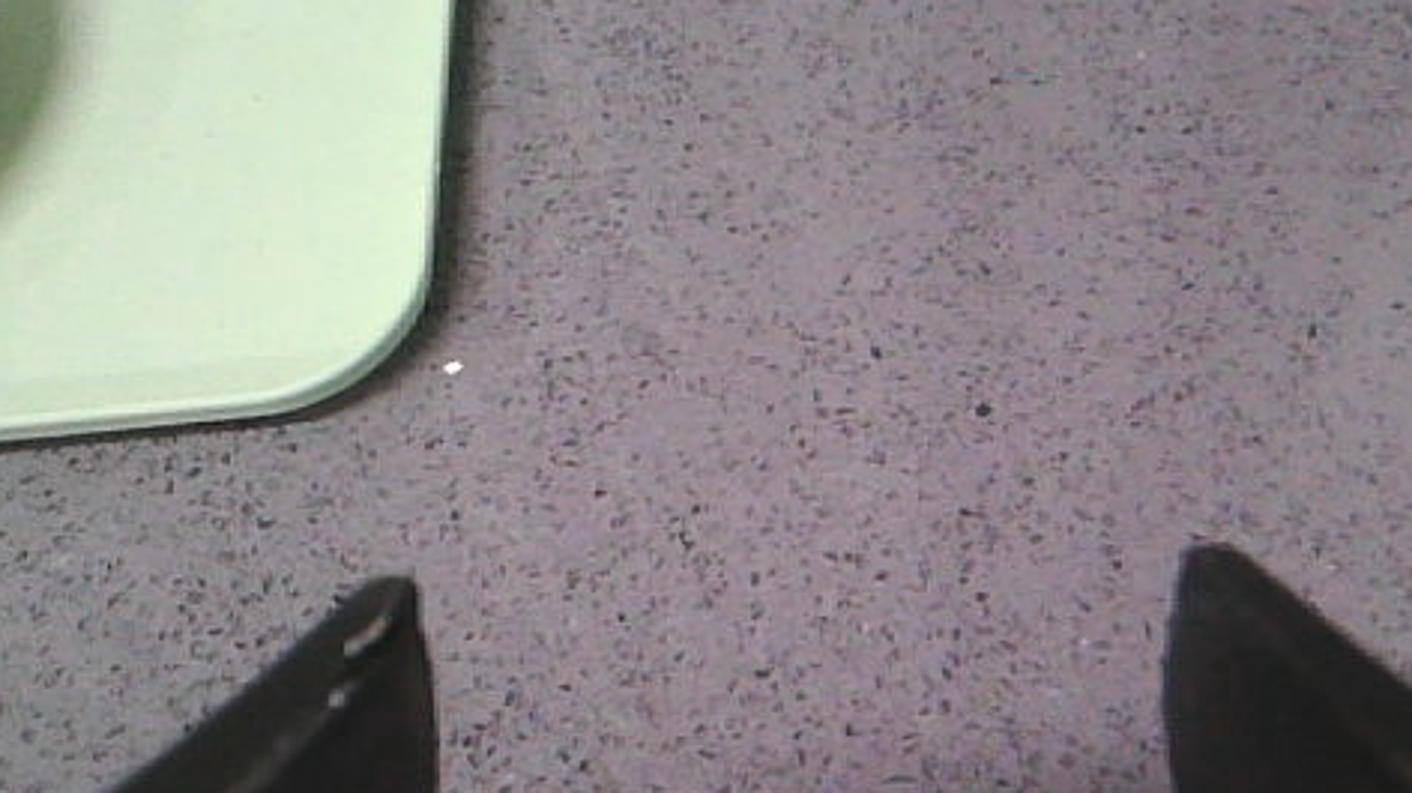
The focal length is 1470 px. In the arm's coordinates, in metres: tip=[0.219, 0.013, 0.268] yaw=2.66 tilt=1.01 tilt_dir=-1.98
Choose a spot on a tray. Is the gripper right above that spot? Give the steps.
Tray: pixel (172, 216)
Going straight down, the gripper lands: below the picture
Offset right in the picture: about -0.173 m
Offset up in the picture: about 0.182 m
Picture right, in the arm's axes = (cos(yaw), sin(yaw)) = (cos(2.66), sin(2.66)) = (-0.886, 0.463)
Picture up, in the arm's axes = (-sin(yaw), cos(yaw)) = (-0.463, -0.886)
Move = offset right * picture right + offset up * picture up = -0.173 * (-0.886, 0.463) + 0.182 * (-0.463, -0.886) = (0.069, -0.241) m
Goal = tip + move = (0.219, 0.013) + (0.069, -0.241) = (0.288, -0.228) m
Length of the move = sqrt(0.069^2 + (-0.241)^2) = 0.251 m
Lined up (within 0.02 m)? 0.251 >= 0.02, so no
